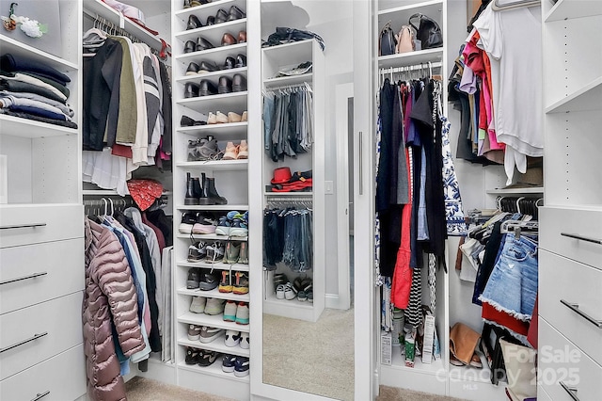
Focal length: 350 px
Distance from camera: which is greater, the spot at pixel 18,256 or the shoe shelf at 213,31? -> It's the shoe shelf at 213,31.
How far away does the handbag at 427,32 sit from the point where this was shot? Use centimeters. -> Close to 223.8 cm.
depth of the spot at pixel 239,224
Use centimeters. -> 232.0 cm, roughly.
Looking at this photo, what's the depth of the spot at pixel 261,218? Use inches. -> That's 86.4 in.
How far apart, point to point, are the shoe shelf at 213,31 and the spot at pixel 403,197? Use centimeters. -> Around 166.6 cm, point to point.
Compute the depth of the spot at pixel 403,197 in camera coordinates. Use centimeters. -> 203.8 cm.
